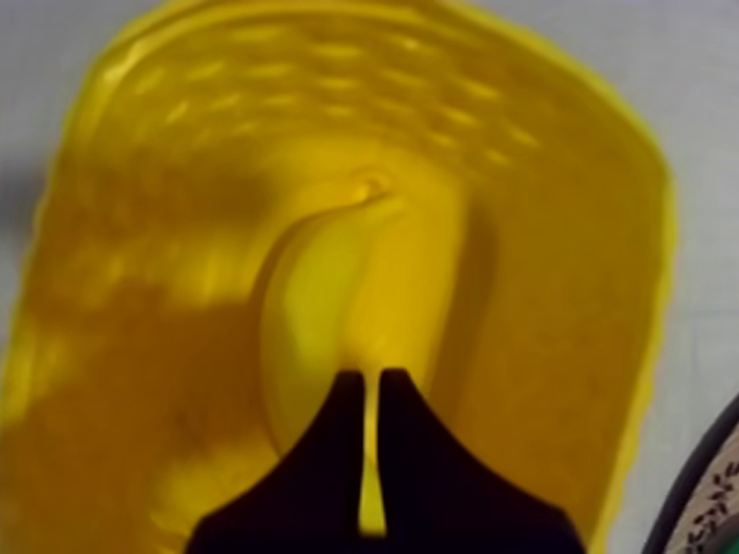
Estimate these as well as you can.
What's farther from the viewpoint: the surface at (606, 80) or the surface at (306, 211)?

In this photo, of the surface at (606, 80) and the surface at (306, 211), the more distant one is the surface at (606, 80).

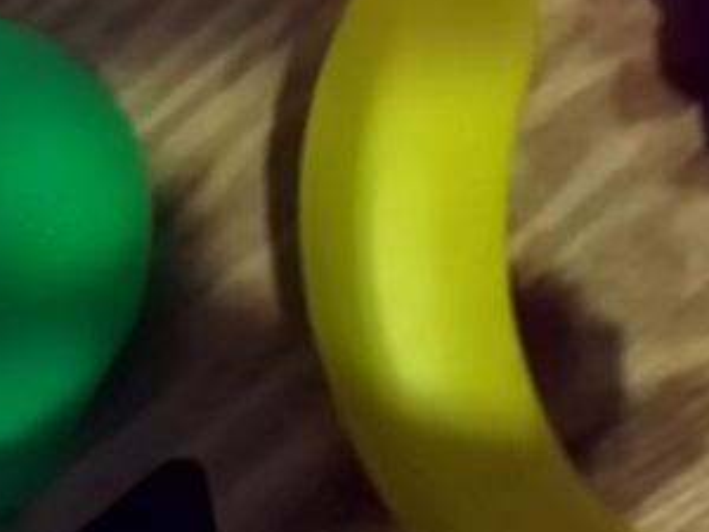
What's farther from the viewpoint: the banana at (421, 268) or the surface at (173, 294)?

In this photo, of the banana at (421, 268) and the surface at (173, 294), the more distant one is the surface at (173, 294).

